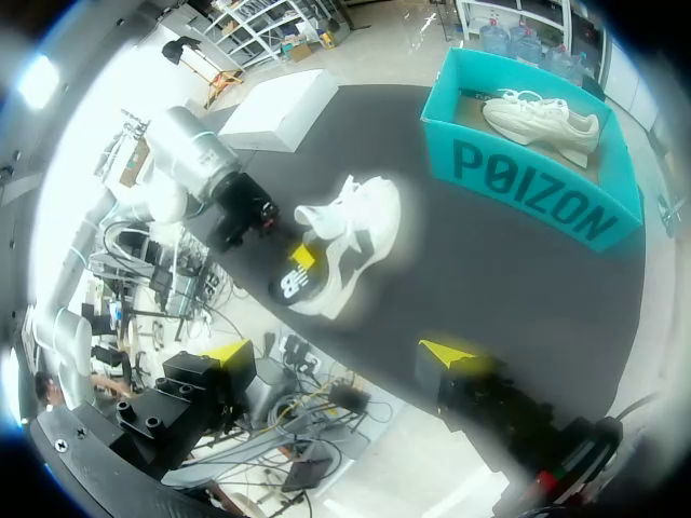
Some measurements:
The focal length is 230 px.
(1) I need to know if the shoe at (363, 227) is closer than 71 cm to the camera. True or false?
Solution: true
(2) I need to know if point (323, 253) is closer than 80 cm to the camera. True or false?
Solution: true
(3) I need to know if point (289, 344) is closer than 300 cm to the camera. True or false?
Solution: true
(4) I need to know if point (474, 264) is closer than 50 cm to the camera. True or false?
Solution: true
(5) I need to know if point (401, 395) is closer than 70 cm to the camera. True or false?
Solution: true
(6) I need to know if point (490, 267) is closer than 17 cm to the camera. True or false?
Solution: false
